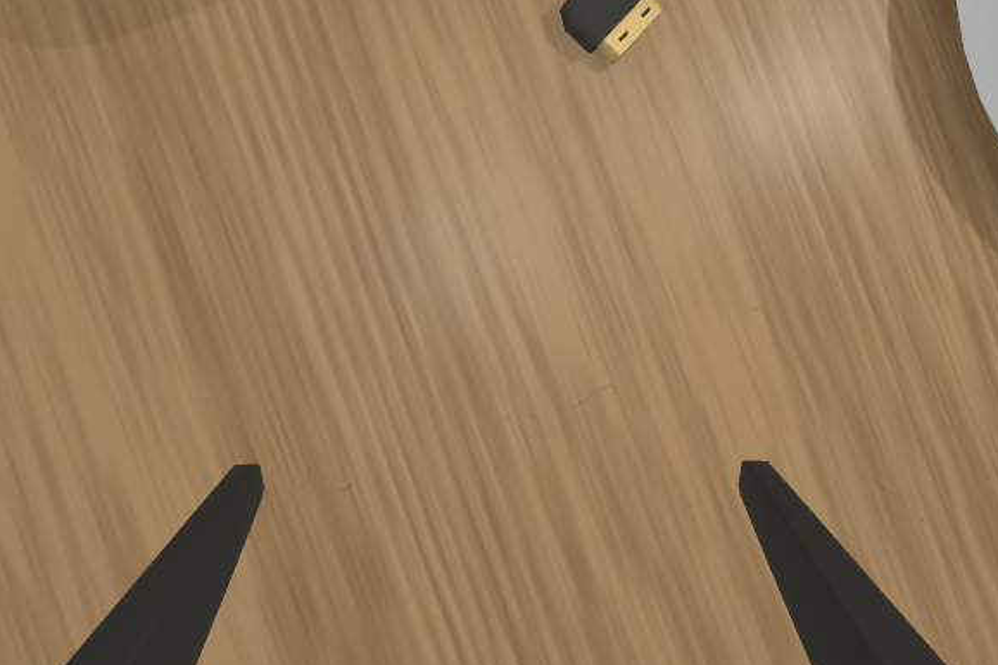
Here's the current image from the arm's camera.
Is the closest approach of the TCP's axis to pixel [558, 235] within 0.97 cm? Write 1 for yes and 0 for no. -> 0
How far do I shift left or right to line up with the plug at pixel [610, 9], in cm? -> 3.9 cm to the right.
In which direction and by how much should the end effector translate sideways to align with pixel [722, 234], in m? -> 0.081 m to the right.
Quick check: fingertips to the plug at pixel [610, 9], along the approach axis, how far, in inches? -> About 6.2 in.
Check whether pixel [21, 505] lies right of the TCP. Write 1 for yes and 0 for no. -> 0
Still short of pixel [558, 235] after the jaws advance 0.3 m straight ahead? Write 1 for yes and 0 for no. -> 0
